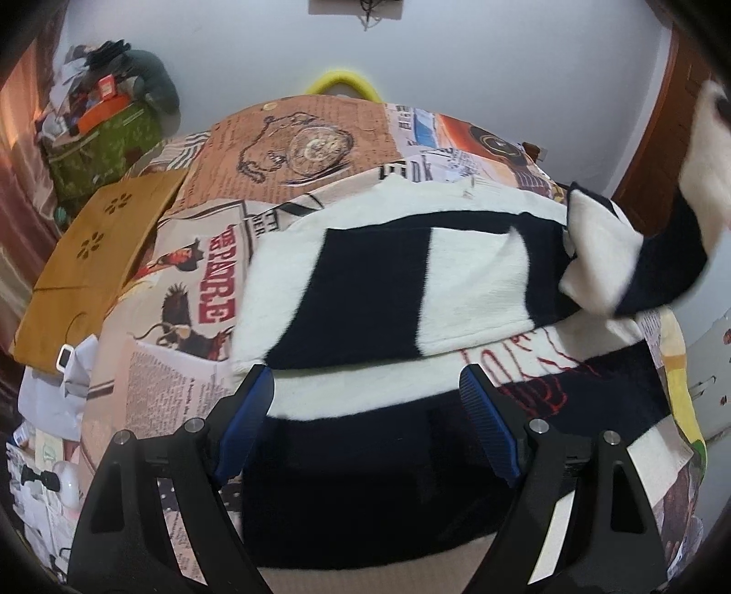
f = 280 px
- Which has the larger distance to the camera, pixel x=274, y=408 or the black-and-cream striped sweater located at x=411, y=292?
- the black-and-cream striped sweater located at x=411, y=292
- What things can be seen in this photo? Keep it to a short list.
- Striped sweater, printed cloth, two gripper fingers, curtain, brown door, green bag, yellow curved object
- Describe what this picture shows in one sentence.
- A black-and-cream striped sweater, partly folded, lies on a surface covered with newspaper-style printed fabric, with two dark gripper fingers in front of it.
